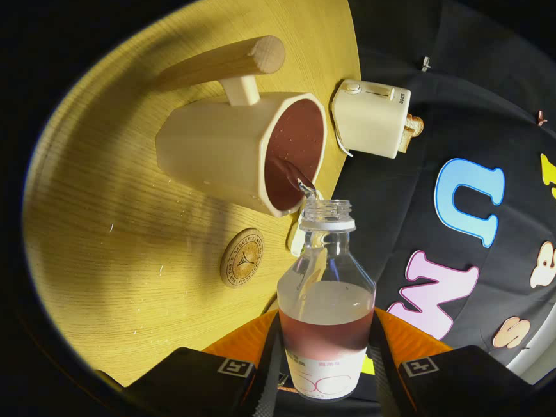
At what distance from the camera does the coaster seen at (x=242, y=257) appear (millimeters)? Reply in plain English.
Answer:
The z-distance from the camera to the coaster seen at (x=242, y=257) is 262mm.
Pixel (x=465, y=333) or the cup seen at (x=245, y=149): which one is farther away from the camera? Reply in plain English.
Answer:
Of the two, pixel (x=465, y=333) and the cup seen at (x=245, y=149), the farther is pixel (x=465, y=333).
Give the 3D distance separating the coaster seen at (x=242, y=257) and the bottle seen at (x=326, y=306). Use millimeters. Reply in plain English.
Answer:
Going straight from the coaster seen at (x=242, y=257) to the bottle seen at (x=326, y=306) covers 184mm.
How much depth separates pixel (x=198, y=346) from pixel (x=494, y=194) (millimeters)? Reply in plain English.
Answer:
The depth gap between pixel (x=198, y=346) and the farther pixel (x=494, y=194) is 237mm.
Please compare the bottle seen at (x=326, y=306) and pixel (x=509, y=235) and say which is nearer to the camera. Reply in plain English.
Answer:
Of the bottle seen at (x=326, y=306) and pixel (x=509, y=235), the camera is closer to the bottle seen at (x=326, y=306).
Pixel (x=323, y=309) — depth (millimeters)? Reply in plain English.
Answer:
In this image, the depth of pixel (x=323, y=309) is roughly 92mm.
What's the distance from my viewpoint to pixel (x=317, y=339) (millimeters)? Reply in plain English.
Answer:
Pixel (x=317, y=339) appears at a camera distance of 90mm.
